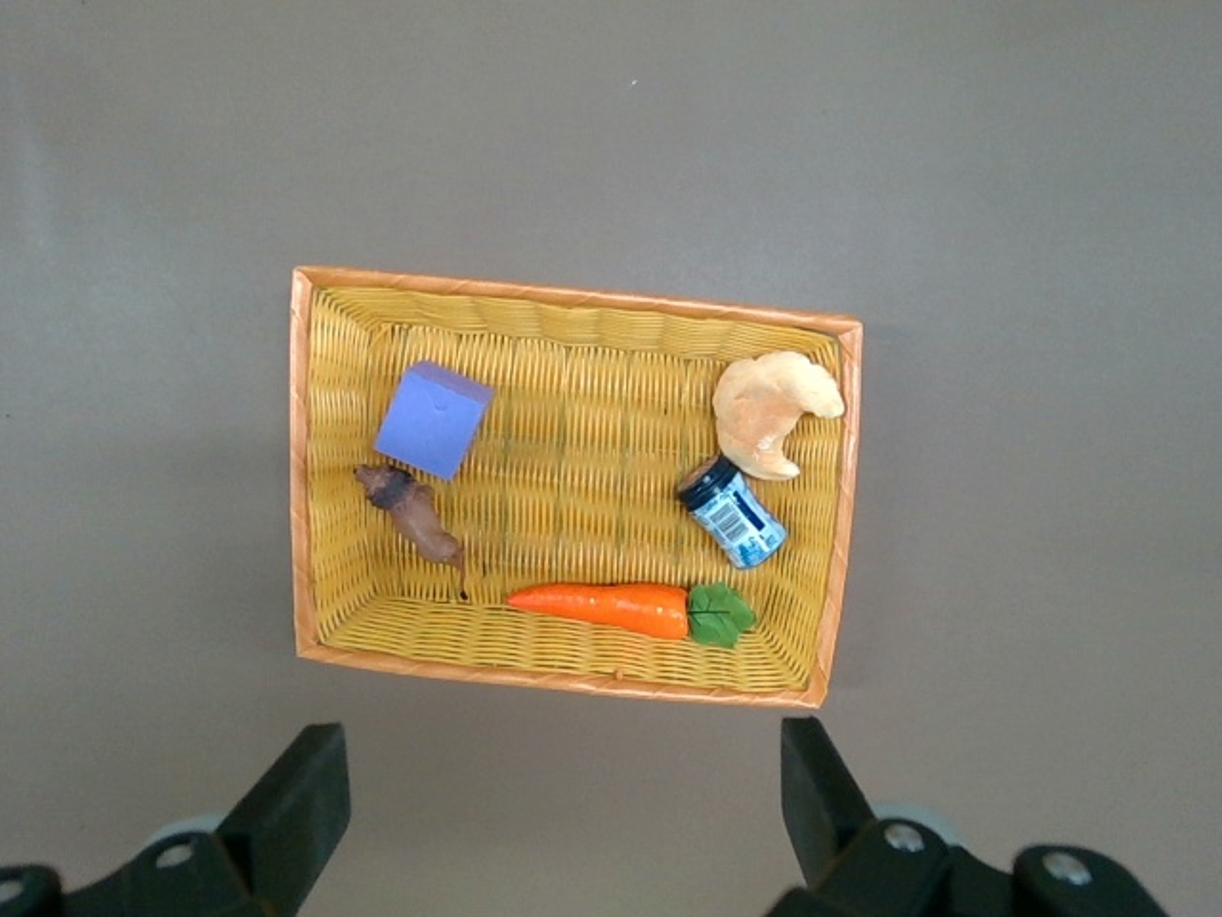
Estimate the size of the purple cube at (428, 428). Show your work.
Actual size ≈ 7.1 cm
Edge pixels: (413, 464), (452, 373)
Size in the image = √((452 − 413)² + (464 − 373)²) = 99 px
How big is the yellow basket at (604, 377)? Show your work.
Actual size ≈ 39.2 cm
Edge pixels: (292, 465), (849, 515)
Size in the image = √((849 − 292)² + (515 − 465)²) = 559 px
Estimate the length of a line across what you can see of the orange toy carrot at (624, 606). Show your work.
Actual size ≈ 13.6 cm
Edge pixels: (513, 594), (686, 613)
Size in the image = √((686 − 513)² + (613 − 594)²) = 174 px
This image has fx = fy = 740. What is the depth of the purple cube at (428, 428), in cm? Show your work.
Distance = focal length × actual size / size in the image = 740 × 7.1 / 99 = 53.1 cm
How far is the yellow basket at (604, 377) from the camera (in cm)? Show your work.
Distance = focal length × actual size / size in the image = 740 × 39.2 / 559 = 51.9 cm
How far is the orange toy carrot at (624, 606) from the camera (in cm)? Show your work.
Distance = focal length × actual size / size in the image = 740 × 13.6 / 174 = 57.8 cm
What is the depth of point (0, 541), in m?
0.591
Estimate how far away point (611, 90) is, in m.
0.543
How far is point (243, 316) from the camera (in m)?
0.567
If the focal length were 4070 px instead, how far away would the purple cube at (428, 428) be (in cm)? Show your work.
Distance = focal length × actual size / size in the image = 4070 × 7.1 / 99 = 291.9 cm
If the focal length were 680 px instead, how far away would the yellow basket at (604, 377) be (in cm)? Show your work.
Distance = focal length × actual size / size in the image = 680 × 39.2 / 559 = 47.7 cm
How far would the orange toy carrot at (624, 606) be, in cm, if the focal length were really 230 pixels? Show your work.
Distance = focal length × actual size / size in the image = 230 × 13.6 / 174 = 18.0 cm
